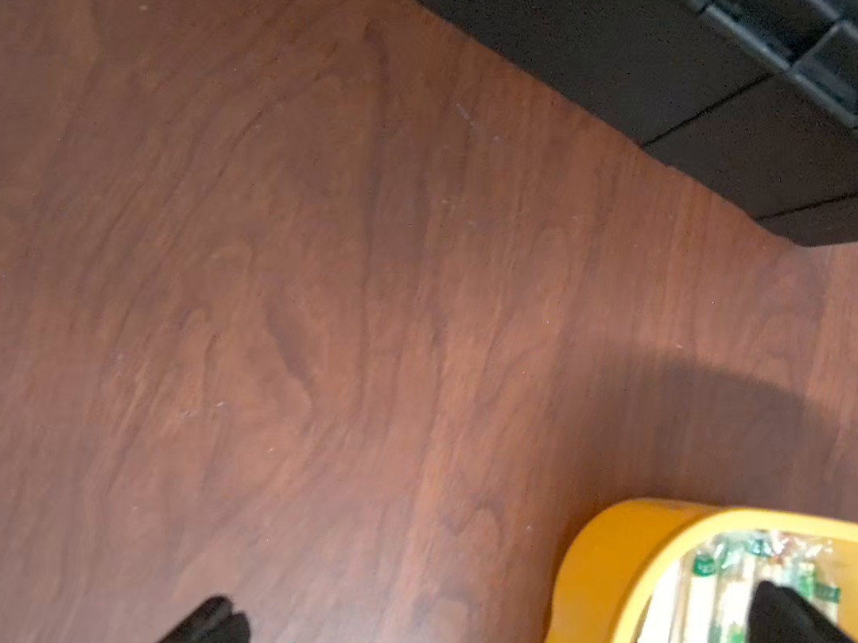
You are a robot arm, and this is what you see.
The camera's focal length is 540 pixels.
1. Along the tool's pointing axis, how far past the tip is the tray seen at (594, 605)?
0.060 m
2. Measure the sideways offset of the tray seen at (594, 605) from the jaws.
right by 0.031 m
